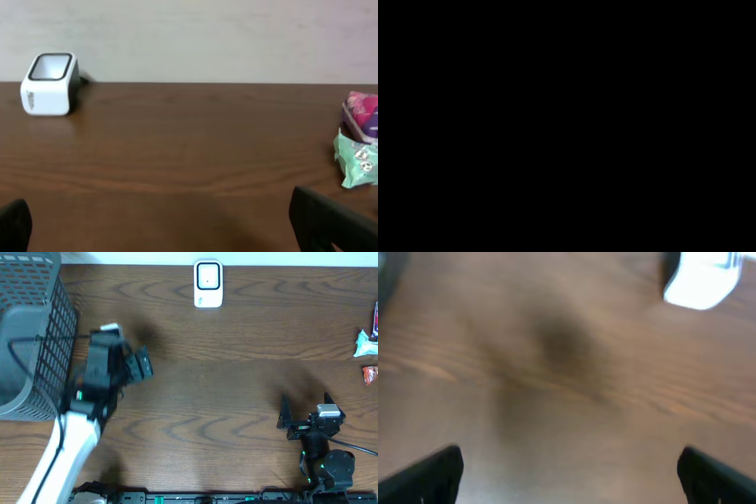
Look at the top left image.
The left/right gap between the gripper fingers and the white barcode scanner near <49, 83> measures 7.3 inches to the left.
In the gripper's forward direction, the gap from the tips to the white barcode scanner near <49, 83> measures 14.6 inches.
